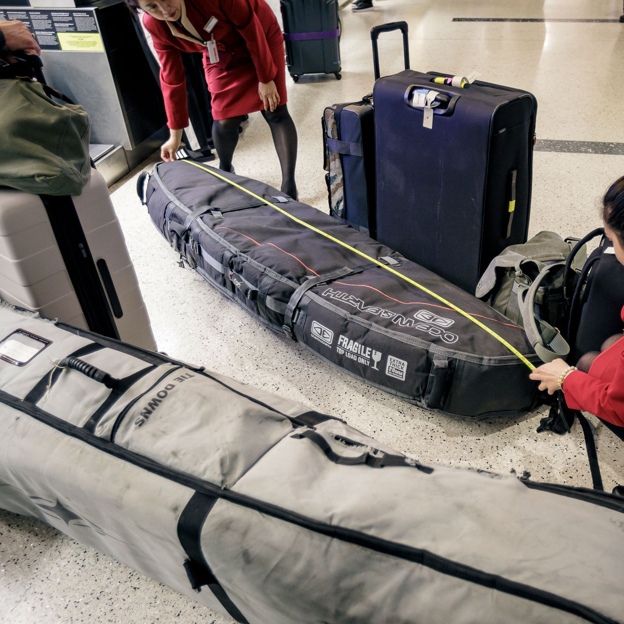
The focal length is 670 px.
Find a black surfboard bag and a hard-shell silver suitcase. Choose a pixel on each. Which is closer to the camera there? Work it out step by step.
Black surfboard bag: at (342, 293), depth: about 213.5 cm
Hard-shell silver suitcase: at (53, 255), depth: about 176.4 cm
Comparison: 176.4 < 213.5
Answer: hard-shell silver suitcase
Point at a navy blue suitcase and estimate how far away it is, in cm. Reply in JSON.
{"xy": [450, 169], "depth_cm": 221.3}
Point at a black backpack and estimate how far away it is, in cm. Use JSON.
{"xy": [590, 325], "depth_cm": 190.2}
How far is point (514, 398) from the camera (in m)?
1.953
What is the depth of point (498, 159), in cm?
212.7
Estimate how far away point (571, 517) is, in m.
1.223
